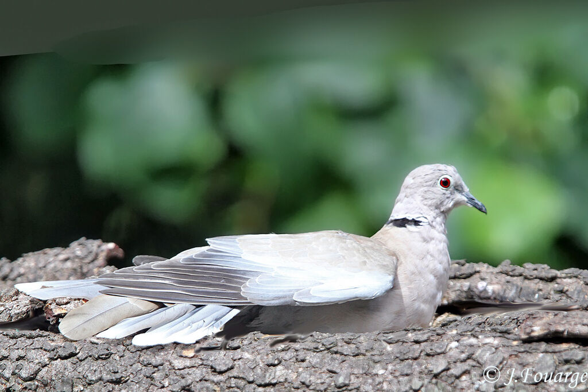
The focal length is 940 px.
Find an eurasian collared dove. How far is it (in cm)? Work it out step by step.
Pixel: (279, 277)
Opposite edges: (61, 323), (484, 210)
Span in the image = √((484 − 61)² + (323 − 210)²) = 438 px
True span ≈ 25.5 cm
Depth = focal length × true span ÷ span in the image = 940 × 25.5 ÷ 438 = 54.7 cm
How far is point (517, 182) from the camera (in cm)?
68.4
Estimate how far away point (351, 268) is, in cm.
54.1
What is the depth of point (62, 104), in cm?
72.8
